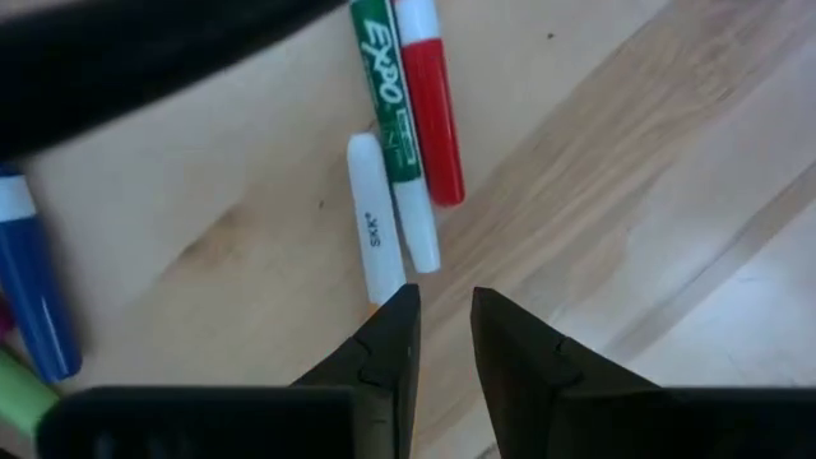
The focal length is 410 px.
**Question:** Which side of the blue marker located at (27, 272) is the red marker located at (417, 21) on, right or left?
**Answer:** right

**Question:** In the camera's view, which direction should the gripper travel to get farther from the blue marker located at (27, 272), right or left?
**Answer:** right

